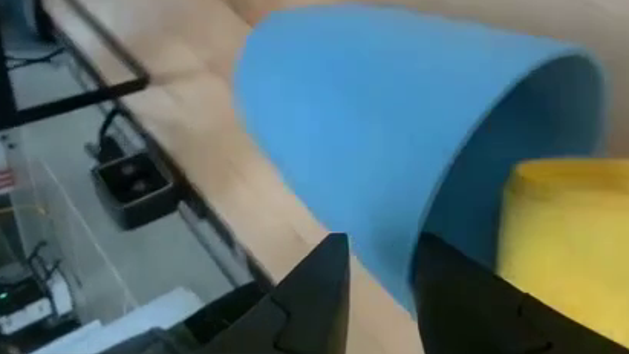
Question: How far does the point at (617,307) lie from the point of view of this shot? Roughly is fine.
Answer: 5 inches

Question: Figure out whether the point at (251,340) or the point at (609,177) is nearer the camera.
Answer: The point at (251,340)

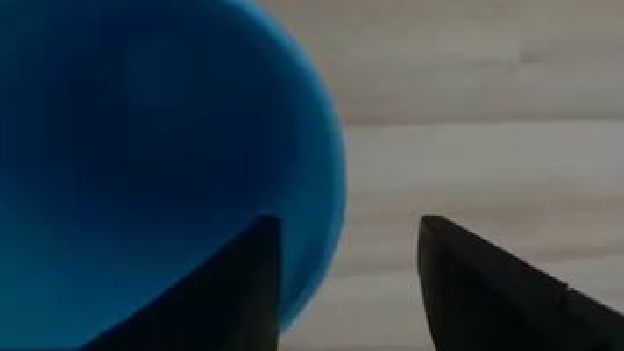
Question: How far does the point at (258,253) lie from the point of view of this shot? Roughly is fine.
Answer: 3 inches

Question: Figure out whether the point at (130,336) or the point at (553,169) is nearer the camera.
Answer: The point at (130,336)

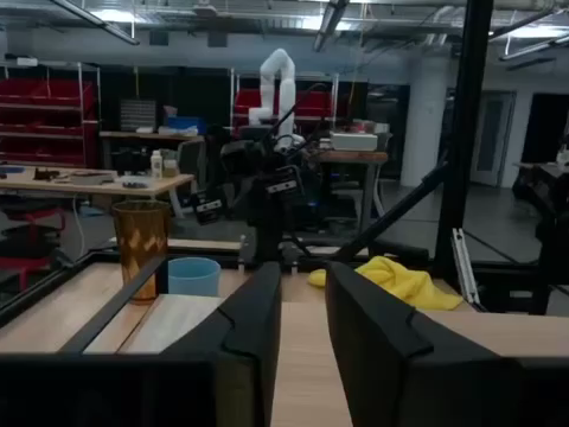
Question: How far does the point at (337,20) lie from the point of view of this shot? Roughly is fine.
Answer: 175 inches

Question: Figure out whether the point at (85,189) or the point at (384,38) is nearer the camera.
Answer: The point at (85,189)

